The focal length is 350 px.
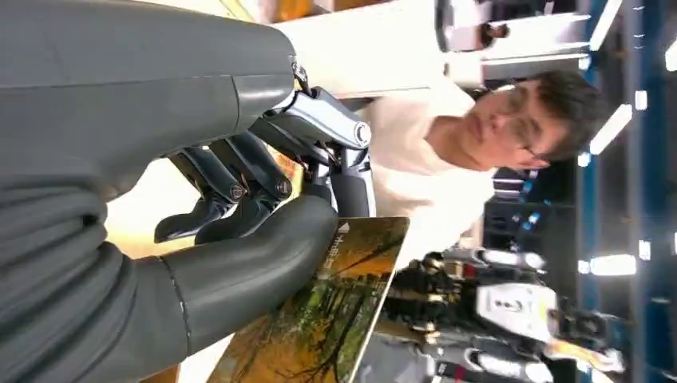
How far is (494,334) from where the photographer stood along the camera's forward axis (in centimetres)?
166.8

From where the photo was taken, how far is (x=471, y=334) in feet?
5.77

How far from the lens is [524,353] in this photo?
1579 millimetres

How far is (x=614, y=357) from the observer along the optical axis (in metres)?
1.40

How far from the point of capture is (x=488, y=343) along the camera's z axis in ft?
5.58

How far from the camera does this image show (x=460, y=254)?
1.96 meters

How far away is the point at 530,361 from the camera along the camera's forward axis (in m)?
1.55
